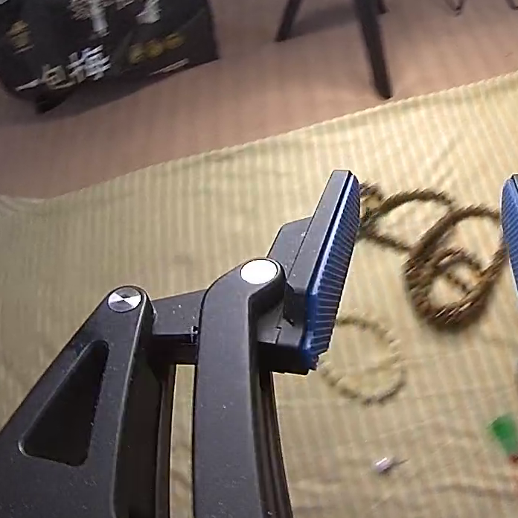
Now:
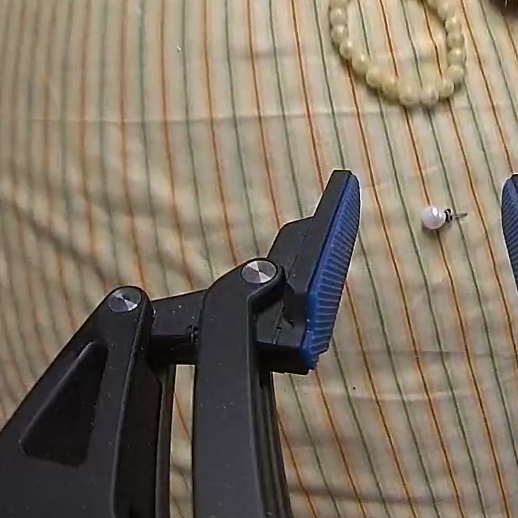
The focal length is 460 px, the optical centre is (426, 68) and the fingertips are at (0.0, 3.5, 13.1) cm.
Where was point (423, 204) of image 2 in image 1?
[377, 456]
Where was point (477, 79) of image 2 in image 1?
[414, 379]
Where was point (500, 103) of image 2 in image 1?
[431, 393]
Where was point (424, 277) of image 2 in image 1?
[378, 495]
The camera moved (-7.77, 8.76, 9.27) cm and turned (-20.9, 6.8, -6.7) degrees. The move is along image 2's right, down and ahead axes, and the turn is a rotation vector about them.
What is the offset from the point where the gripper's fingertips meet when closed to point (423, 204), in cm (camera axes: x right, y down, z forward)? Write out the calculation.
Same point in image 1: (377, 456)
Lens distortion: too large to triangulate
Depth by eye ≈ 16.7 cm
Right of the camera ≈ -0.1 cm
Down from the camera ≈ 5.1 cm
From the fingertips = (right, down, depth) − fingertips = (-0.1, 5.1, 16.7) − (0.0, 3.5, 13.1) = (-0.1, 1.6, 3.6) cm
If I closed now, would that point be between the fingertips? no
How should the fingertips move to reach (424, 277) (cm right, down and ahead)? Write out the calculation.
Same point in image 1: (378, 495)
Lens distortion: too large to triangulate
Depth by eye ≈ 15.7 cm
Right of the camera ≈ -0.1 cm
Down from the camera ≈ 7.7 cm
From the fingertips = (right, down, depth) − fingertips = (-0.1, 7.7, 15.7) − (0.0, 3.5, 13.1) = (-0.1, 4.2, 2.6) cm
If I closed now, would that point be between the fingertips? no
